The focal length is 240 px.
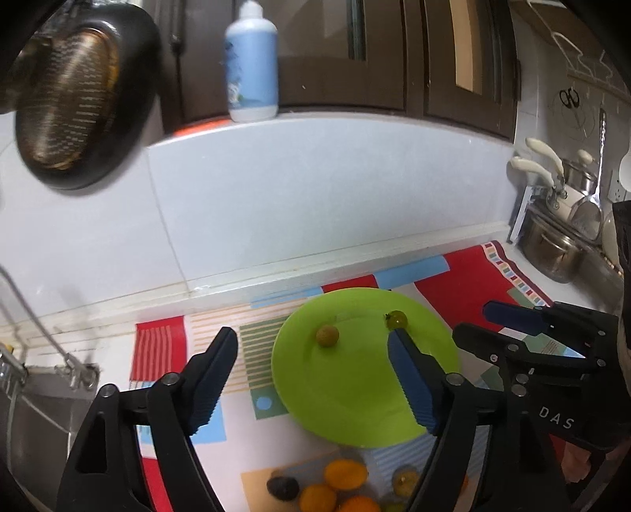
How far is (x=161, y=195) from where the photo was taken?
228mm

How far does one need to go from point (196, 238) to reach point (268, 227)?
0.304 ft

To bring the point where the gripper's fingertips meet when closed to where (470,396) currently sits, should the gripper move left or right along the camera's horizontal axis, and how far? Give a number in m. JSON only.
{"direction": "right", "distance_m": 0.053}

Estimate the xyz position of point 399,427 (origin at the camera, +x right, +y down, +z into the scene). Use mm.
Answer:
(84, 155, 186)

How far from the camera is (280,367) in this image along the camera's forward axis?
0.246m

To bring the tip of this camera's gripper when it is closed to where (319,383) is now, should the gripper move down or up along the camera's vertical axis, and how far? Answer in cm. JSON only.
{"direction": "down", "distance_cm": 9.1}

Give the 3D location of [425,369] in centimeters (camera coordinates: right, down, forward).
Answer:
(4.3, 3.9, 7.9)

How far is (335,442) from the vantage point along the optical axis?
0.179m

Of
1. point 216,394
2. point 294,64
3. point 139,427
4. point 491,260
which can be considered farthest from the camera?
point 491,260

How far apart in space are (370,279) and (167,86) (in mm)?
405

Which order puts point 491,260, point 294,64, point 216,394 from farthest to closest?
point 491,260
point 294,64
point 216,394

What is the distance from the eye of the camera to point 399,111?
1.035 feet

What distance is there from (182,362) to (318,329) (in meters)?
0.183

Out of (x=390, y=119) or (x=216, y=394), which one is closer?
(x=216, y=394)

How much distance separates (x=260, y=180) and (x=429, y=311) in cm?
29.2

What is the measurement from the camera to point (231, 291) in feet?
1.043

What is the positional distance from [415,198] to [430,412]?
0.341 m

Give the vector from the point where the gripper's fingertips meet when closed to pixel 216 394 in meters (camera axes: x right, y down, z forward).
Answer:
(-0.038, 0.016, -0.048)

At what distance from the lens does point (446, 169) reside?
0.325 m

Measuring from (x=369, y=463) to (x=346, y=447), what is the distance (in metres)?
0.029

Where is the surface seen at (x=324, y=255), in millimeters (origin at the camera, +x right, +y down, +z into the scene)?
(18, -18, 349)

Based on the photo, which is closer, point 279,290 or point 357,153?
point 357,153

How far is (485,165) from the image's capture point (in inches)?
13.50

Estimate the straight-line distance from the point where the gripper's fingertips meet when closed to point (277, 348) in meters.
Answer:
0.152

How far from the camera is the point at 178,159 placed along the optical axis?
21.2 centimetres

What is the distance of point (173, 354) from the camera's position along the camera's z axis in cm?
26.8

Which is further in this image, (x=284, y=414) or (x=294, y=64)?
(x=294, y=64)
